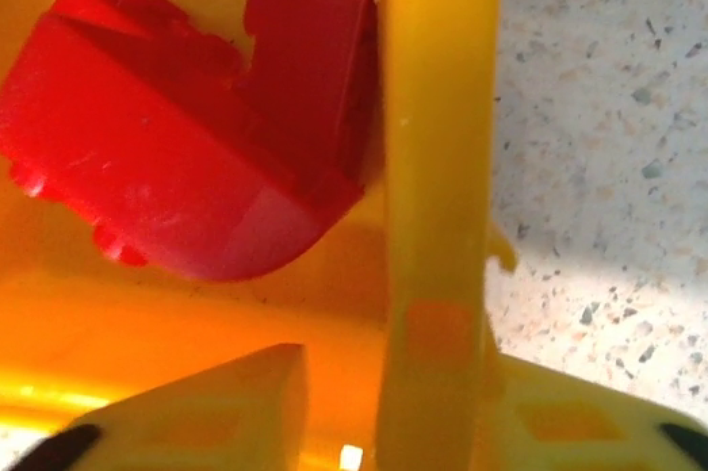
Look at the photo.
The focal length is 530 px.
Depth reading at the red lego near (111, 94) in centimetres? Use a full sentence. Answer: Relative to the camera, the red lego near (111, 94) sits at a depth of 8.0 cm.
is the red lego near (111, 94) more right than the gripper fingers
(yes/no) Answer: no
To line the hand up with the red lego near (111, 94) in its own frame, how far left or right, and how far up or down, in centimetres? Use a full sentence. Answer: To center the red lego near (111, 94) on the tool axis, the gripper moves 4.0 cm left and 4.7 cm up.
